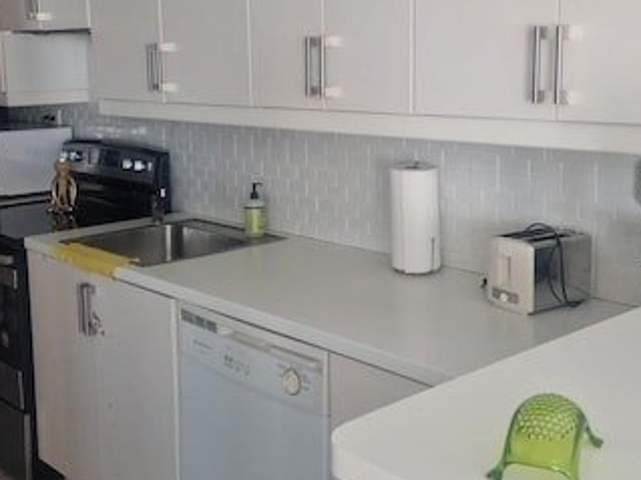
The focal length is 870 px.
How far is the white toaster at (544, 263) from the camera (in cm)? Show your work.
Edges: (483, 278), (591, 278)
Physical size: about 24.9 cm
Size in pixels = 591 - 483 = 108 px
Distance from the camera = focal length * physical size / size in pixels = 870 * 24.9 / 108 = 200.6 cm
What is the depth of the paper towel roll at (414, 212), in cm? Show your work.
Edges: (414, 163), (416, 275)
Physical size: about 30.0 cm
Size in pixels = sqrt((416 - 414)^2 + (275 - 163)^2) = 112 px
Distance from the camera = focal length * physical size / size in pixels = 870 * 30.0 / 112 = 233.0 cm
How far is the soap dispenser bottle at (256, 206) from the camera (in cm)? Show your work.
Edges: (254, 181), (256, 238)
Physical size: about 19.1 cm
Size in pixels = sqrt((256 - 254)^2 + (238 - 181)^2) = 57 px
Distance from the camera = focal length * physical size / size in pixels = 870 * 19.1 / 57 = 291.5 cm
